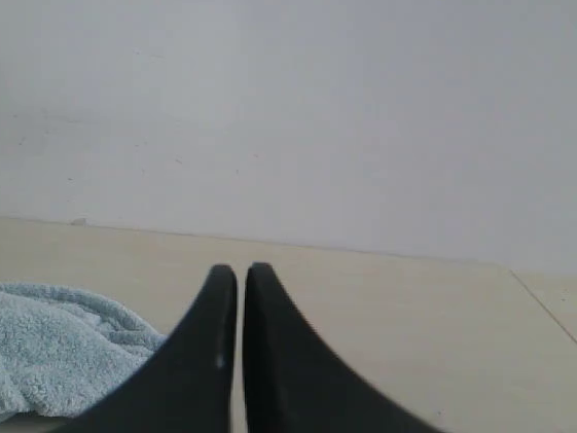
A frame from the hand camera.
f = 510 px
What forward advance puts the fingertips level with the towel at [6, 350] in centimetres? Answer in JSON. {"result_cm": 26.6}
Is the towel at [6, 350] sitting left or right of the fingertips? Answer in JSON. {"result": "left"}
